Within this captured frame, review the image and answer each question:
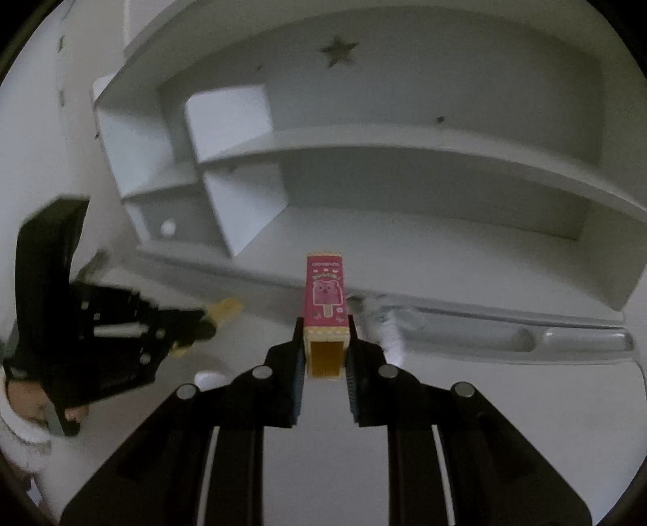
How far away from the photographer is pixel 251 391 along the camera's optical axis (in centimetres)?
6.9

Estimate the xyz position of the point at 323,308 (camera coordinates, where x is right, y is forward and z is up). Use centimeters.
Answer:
(0.0, 10.8, -1.6)

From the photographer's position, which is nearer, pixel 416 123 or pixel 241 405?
pixel 241 405

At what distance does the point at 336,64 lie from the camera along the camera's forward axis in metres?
0.25

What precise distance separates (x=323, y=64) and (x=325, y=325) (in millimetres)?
342

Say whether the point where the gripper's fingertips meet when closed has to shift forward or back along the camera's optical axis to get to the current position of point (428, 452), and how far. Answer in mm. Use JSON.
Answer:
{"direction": "back", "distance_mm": 83}

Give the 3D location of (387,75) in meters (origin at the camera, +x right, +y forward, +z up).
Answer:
(0.081, 0.240, 0.252)

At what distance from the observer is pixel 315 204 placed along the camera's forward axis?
404 millimetres

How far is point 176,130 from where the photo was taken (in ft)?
1.30

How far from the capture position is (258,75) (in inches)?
11.37

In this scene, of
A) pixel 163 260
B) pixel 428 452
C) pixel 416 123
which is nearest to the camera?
pixel 428 452

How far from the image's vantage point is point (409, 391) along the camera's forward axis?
70 mm

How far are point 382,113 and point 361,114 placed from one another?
2.9cm

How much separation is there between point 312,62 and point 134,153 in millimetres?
370

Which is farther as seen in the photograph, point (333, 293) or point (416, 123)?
point (416, 123)

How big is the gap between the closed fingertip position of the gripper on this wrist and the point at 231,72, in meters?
0.43

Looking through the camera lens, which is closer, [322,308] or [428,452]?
[428,452]

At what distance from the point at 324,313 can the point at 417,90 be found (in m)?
0.31

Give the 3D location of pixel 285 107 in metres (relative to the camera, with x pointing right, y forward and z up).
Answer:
(-0.059, 0.313, 0.247)

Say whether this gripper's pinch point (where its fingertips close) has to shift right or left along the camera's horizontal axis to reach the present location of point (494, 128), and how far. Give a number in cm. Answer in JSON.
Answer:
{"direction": "right", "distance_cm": 21.9}

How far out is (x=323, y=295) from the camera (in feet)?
0.37

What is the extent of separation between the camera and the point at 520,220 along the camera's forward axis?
0.934ft

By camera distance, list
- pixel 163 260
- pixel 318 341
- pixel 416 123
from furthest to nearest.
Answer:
pixel 163 260 > pixel 416 123 > pixel 318 341

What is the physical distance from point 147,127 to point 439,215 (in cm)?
57.0

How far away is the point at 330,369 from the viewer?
4.47 inches

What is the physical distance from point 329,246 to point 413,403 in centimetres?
27.0

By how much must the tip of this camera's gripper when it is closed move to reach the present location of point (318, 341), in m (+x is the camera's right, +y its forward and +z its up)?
(-0.004, -0.029, 0.007)
